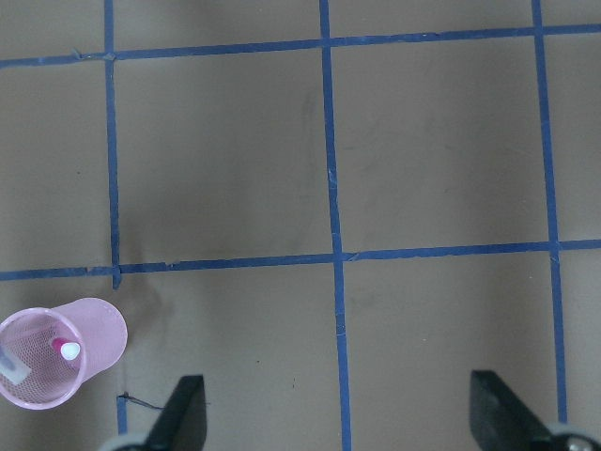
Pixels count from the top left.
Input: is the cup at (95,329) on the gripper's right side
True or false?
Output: false
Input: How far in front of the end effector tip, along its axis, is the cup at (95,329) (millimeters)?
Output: 249 mm
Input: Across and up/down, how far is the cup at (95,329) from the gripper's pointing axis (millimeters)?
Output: left 210 mm / down 69 mm
